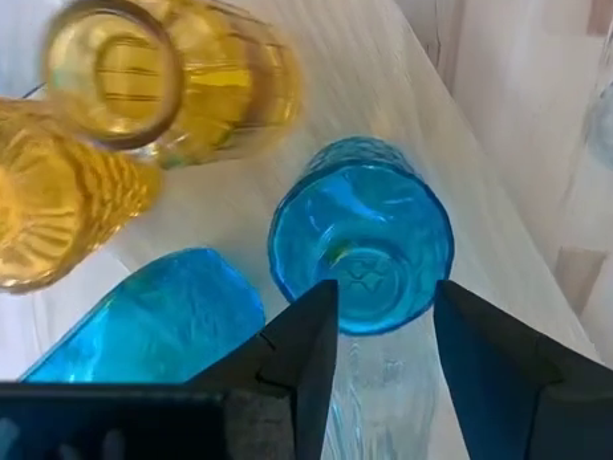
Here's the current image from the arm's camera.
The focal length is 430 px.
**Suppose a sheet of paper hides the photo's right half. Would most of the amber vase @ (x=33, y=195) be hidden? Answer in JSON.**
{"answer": "no"}

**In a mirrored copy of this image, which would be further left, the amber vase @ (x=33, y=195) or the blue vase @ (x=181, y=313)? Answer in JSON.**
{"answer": "the blue vase"}

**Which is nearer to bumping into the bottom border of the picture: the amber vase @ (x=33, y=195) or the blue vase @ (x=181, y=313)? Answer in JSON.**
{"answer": "the blue vase"}

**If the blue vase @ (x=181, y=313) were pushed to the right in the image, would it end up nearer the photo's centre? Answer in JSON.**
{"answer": "yes"}

